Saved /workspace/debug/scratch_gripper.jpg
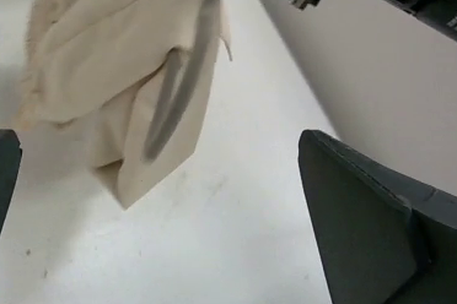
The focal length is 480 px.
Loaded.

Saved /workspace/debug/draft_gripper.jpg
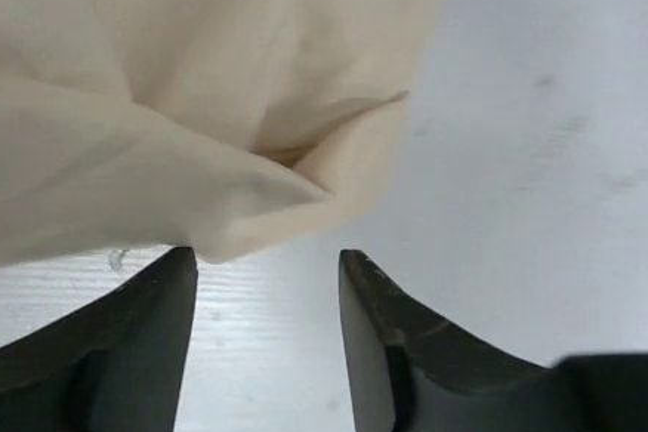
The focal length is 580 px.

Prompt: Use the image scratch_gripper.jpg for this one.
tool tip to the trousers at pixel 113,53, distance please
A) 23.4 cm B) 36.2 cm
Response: A

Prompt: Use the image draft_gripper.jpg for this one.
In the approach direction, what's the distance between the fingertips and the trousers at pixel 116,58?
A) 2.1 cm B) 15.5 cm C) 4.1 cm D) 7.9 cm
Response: D

